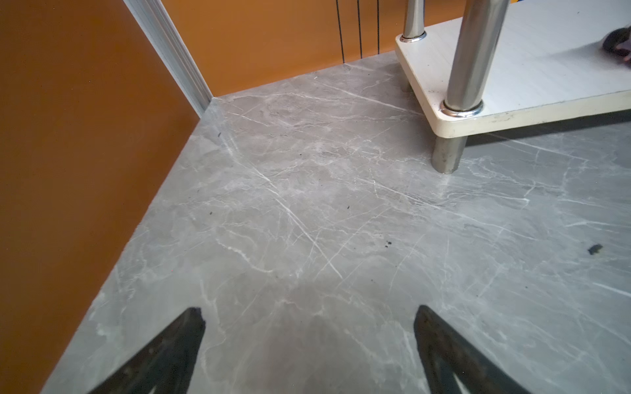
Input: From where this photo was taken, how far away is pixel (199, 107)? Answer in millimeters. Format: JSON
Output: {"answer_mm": 524}
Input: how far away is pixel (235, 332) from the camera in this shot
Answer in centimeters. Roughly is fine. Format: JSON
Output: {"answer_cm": 18}
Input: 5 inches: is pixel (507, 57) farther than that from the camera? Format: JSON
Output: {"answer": true}
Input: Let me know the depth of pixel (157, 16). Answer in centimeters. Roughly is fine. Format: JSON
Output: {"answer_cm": 42}
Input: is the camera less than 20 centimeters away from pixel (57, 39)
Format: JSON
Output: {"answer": false}
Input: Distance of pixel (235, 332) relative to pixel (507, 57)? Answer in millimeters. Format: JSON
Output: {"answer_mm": 337}
